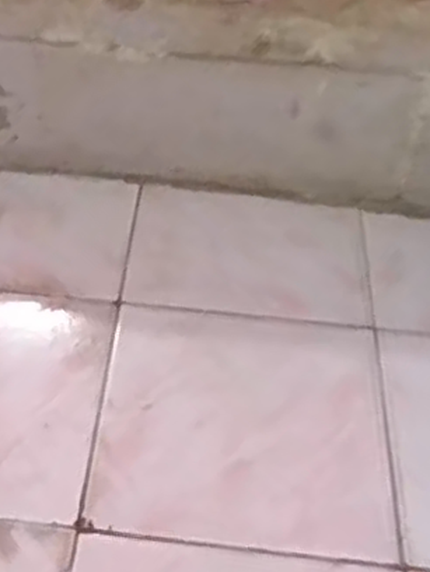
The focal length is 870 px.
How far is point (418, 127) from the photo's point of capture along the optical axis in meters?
1.14

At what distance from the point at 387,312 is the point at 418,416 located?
0.15m

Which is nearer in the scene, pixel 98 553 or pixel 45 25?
pixel 98 553

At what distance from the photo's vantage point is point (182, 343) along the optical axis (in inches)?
38.82

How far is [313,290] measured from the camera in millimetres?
1063

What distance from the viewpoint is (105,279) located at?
1.05 meters

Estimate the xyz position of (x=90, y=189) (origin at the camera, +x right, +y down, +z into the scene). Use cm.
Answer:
(-17.3, -13.5, 119.1)

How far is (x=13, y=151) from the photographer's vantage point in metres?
1.18

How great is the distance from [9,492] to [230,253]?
41.9 centimetres

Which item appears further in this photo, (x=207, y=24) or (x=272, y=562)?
(x=207, y=24)

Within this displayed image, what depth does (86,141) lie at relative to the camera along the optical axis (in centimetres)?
116.0

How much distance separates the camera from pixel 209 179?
119.2cm

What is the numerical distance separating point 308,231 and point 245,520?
46.1 centimetres

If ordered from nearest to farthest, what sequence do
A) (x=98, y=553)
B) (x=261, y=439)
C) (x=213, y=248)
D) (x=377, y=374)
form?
(x=98, y=553), (x=261, y=439), (x=377, y=374), (x=213, y=248)

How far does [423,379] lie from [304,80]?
392mm

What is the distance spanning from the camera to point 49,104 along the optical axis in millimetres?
1125

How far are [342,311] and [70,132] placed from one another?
432mm

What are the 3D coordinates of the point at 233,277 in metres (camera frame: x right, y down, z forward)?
(0.021, -0.011, 1.063)

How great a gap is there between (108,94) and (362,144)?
1.115 ft

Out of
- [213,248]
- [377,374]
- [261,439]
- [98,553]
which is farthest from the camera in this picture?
[213,248]

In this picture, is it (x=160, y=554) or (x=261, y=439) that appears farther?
(x=261, y=439)

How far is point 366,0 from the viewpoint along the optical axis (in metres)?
1.03

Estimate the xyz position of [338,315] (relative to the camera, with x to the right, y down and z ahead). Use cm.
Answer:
(14.4, 3.4, 104.0)
